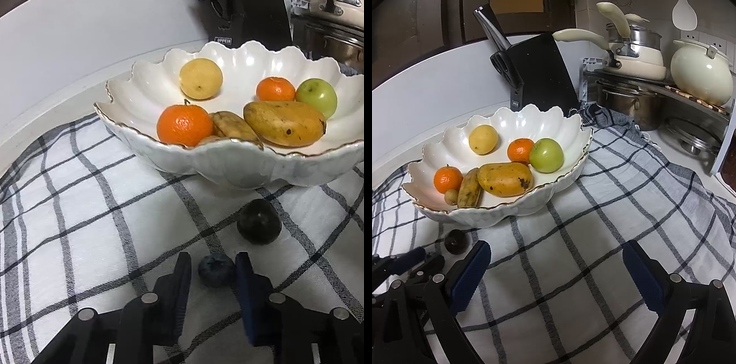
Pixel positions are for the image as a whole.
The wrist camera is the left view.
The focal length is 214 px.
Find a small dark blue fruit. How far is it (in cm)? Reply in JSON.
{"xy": [216, 270], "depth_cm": 11.4}
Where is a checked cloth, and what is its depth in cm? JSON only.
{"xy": [83, 217], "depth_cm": 16.1}
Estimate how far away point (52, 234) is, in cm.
15.2
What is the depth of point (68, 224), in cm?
15.8
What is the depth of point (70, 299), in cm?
11.7
